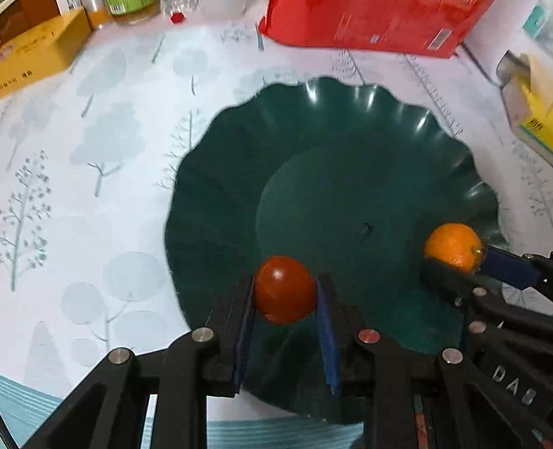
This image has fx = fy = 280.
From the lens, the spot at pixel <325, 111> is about 200 mm away.
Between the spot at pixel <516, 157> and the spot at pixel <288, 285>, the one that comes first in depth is the spot at pixel <288, 285>.
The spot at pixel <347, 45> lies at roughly 256 mm from the camera.
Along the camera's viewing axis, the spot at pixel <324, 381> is 133 mm out.
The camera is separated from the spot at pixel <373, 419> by 46 mm.
